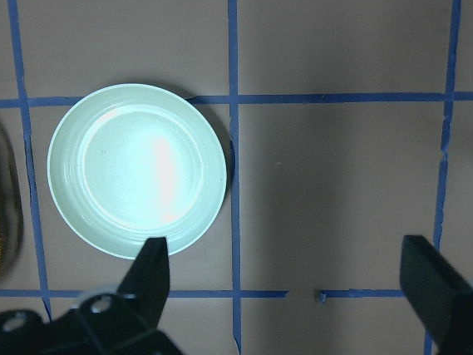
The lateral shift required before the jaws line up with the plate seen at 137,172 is 153 millimeters left.
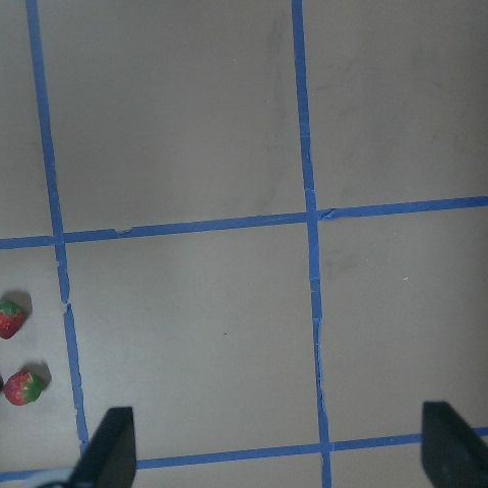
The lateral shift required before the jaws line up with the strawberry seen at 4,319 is 229 millimeters left.
